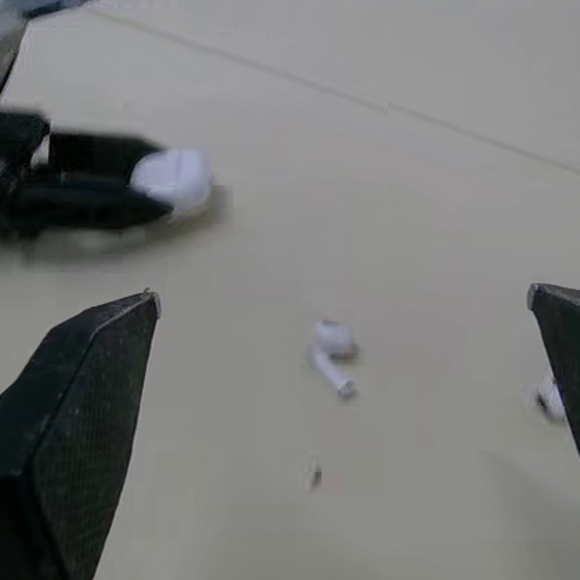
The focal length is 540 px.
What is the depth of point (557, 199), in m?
0.28
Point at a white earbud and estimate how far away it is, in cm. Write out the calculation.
Pixel: (334, 341)
Opposite edges: (332, 384), (334, 322)
Size in the image = sqrt((334 - 332)**2 + (384 - 322)**2) = 62 px
Real size ~ 2.4 cm
Depth = focal length * real size / size in the image = 540 * 2.4 / 62 = 20.9 cm
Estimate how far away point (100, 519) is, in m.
0.07
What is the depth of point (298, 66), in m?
0.45
